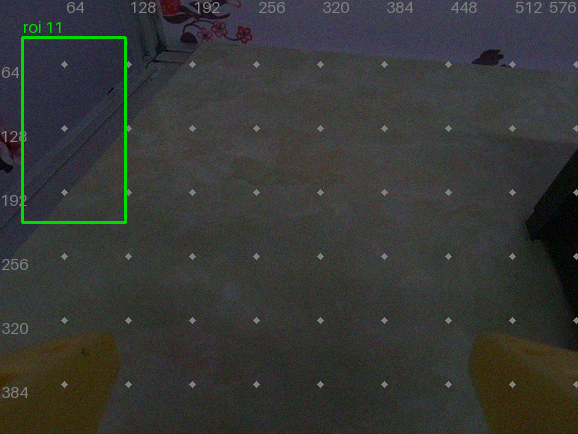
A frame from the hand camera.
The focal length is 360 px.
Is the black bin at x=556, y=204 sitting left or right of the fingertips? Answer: right
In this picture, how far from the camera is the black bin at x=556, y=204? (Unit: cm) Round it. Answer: 19
